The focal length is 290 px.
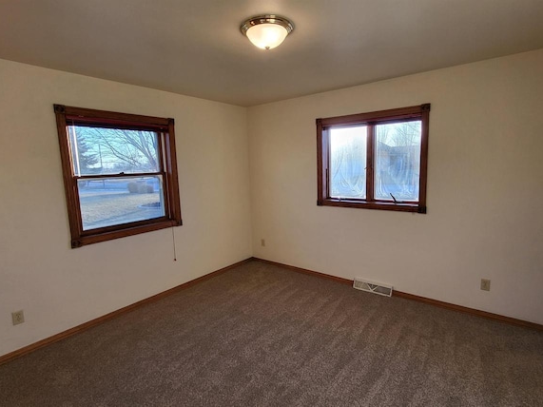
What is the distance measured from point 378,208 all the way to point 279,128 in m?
1.72

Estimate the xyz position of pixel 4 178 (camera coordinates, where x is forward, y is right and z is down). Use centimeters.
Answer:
(221, -212, -20)

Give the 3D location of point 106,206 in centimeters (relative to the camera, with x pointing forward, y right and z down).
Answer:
(290, -171, 3)

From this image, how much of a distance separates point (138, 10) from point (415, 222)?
3.01m

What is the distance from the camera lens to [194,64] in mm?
2410

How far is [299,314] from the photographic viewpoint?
292 centimetres

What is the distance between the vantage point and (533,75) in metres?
2.41

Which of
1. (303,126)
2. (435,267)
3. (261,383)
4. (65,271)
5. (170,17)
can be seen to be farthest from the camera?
(303,126)

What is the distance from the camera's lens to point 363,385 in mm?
1969

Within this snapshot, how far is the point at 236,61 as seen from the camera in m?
2.38

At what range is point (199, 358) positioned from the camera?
7.46 ft

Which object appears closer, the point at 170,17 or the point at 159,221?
the point at 170,17

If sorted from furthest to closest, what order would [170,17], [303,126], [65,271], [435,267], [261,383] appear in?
[303,126]
[435,267]
[65,271]
[261,383]
[170,17]

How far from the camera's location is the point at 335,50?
7.33ft

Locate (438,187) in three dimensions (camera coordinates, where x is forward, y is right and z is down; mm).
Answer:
(2915, 1671, -156)

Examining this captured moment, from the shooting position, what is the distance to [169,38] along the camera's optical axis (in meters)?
1.91

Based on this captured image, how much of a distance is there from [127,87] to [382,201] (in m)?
3.03

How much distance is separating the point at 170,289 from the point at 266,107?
2.75 meters

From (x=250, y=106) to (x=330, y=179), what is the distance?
1.62 metres

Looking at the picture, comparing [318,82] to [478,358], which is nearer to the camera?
[478,358]

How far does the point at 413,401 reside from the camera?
1.83 metres

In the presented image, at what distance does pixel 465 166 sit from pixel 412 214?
2.18 feet

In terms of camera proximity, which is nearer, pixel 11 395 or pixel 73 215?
pixel 11 395
